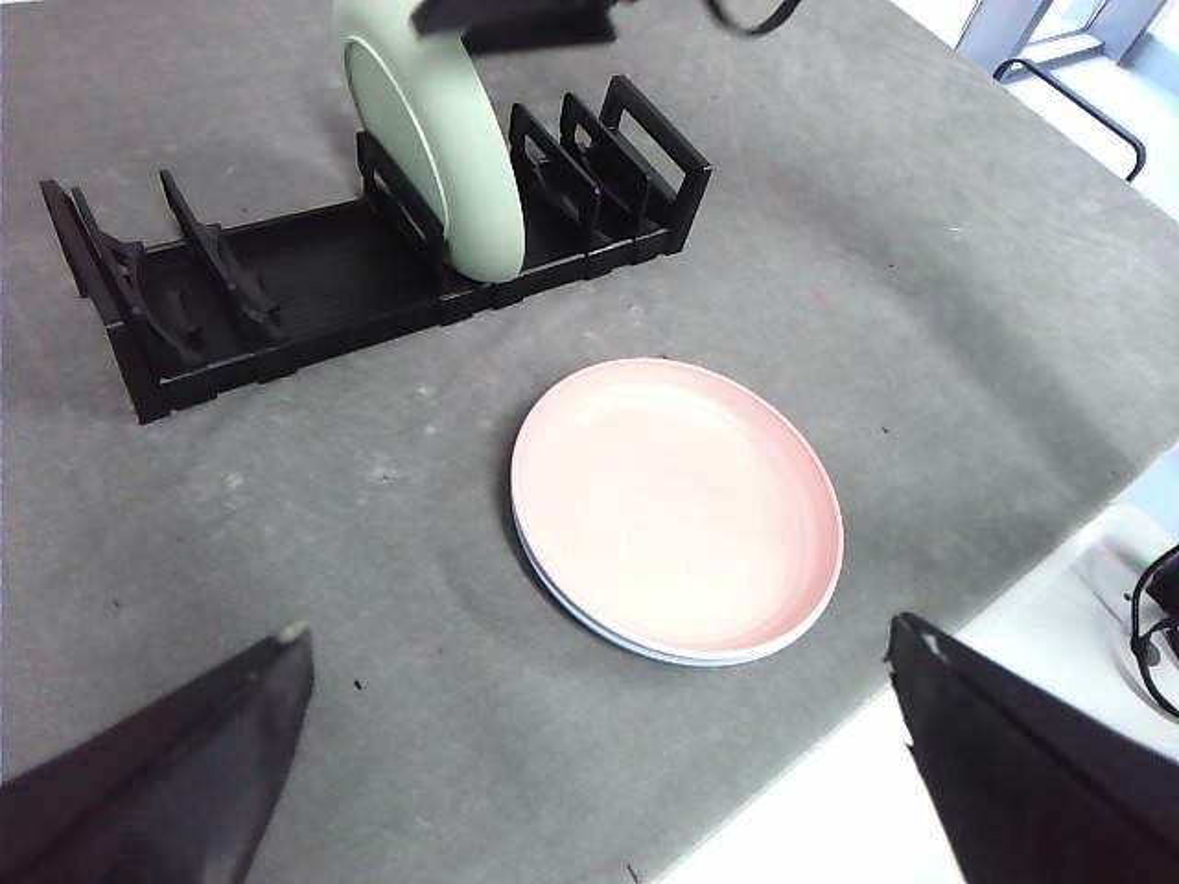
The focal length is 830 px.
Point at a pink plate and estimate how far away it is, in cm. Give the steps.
Pixel: (677, 507)
Edges: (513, 459), (840, 559)
Apparent size = √((840 − 513)² + (559 − 459)²) = 342 px
Physical size ≈ 20.1 cm
Depth = focal length × physical size / apparent size = 830 × 20.1 / 342 = 48.8 cm
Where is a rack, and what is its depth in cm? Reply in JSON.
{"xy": [214, 312], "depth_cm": 51.7}
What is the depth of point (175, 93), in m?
0.642
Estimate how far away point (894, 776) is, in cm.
45.2
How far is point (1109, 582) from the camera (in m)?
0.565
